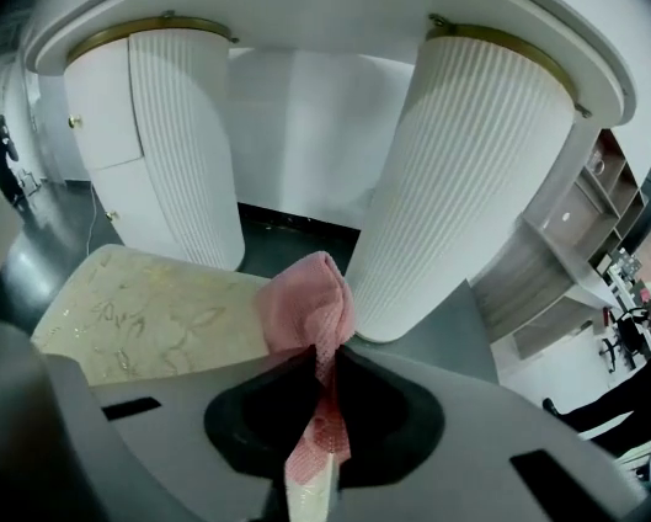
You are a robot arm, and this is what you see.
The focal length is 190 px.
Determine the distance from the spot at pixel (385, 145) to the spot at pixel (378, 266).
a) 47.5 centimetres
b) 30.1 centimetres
a)

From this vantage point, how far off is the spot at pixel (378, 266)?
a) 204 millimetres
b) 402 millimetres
b)

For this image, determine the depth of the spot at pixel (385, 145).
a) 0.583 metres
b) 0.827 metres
a)

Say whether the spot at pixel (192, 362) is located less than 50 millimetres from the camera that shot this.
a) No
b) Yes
a)

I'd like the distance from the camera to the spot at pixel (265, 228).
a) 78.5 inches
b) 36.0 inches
b)

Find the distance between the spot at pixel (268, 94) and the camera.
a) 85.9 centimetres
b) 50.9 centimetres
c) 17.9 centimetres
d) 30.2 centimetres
b)

